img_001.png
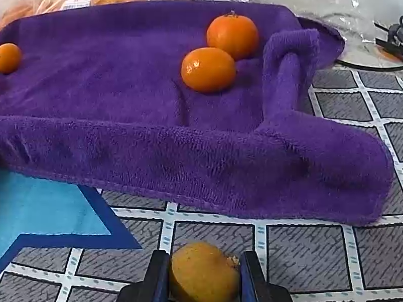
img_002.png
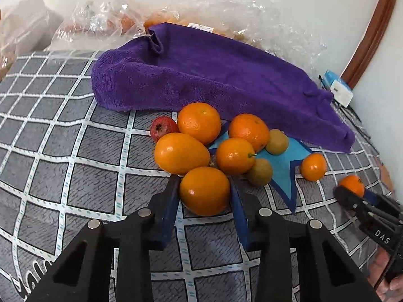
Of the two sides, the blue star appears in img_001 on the left.
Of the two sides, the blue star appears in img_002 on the right.
